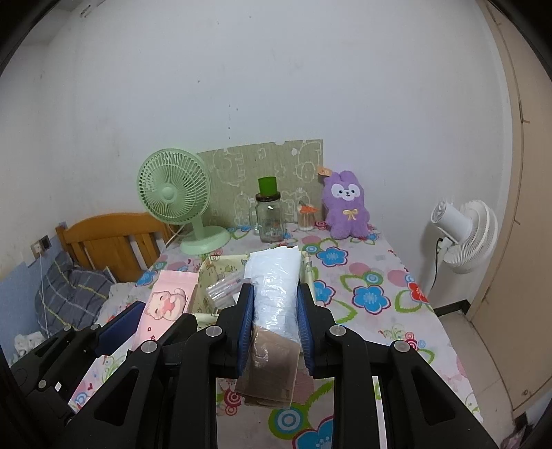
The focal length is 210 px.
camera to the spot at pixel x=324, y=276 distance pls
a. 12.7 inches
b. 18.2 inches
b
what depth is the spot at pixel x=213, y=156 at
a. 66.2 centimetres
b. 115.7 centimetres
a
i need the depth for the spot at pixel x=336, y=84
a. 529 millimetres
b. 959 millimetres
a
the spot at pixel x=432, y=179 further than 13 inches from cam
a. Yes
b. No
a
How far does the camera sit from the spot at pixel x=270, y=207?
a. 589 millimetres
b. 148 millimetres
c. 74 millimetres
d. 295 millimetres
a
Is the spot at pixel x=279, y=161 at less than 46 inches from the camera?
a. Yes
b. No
a
